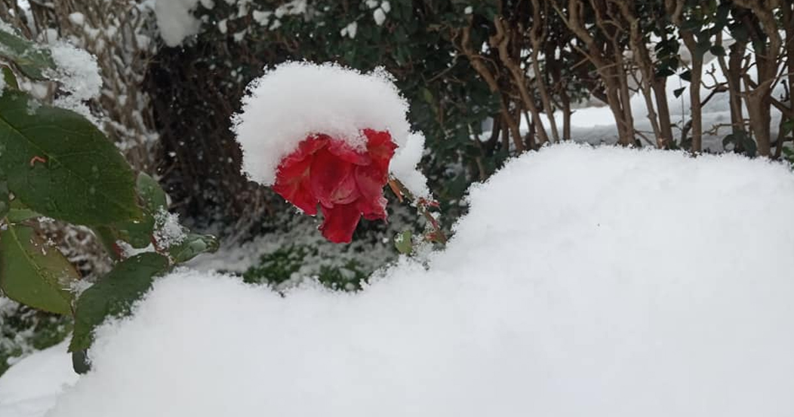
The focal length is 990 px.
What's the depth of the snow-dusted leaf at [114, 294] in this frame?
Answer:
0.50 metres.
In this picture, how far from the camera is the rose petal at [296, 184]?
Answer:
0.53 metres.
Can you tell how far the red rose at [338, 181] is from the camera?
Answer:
0.53 metres.
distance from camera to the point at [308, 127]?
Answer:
0.50 metres.
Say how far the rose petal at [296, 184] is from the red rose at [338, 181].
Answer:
0.02 metres.
